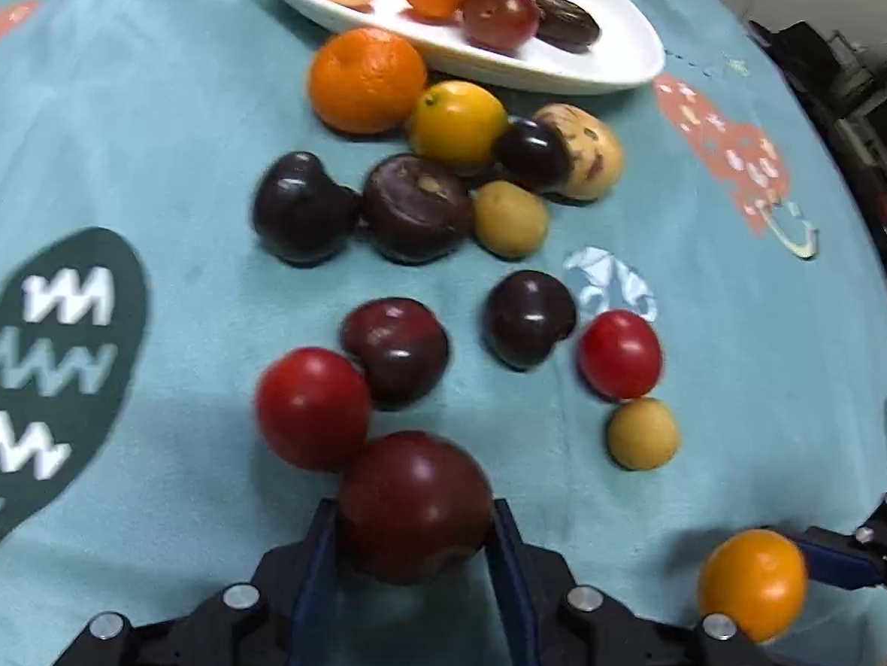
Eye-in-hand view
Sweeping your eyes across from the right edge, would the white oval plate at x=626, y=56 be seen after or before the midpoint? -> before
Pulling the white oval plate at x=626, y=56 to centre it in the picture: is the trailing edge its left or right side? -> right
